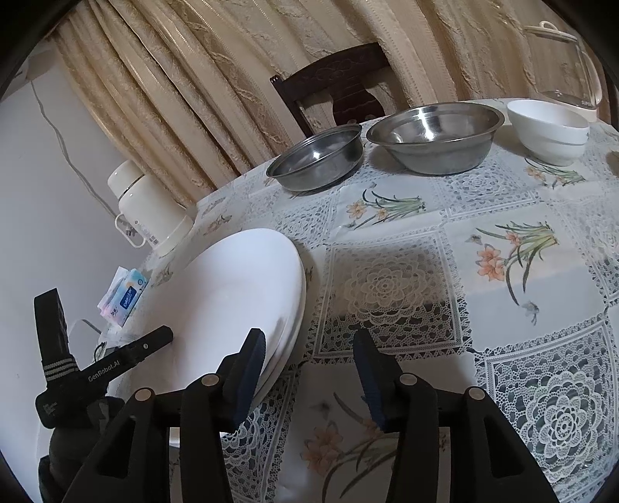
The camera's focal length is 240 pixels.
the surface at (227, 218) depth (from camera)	41.7 cm
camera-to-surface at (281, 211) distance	31.7 cm
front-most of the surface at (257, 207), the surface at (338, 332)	the surface at (338, 332)
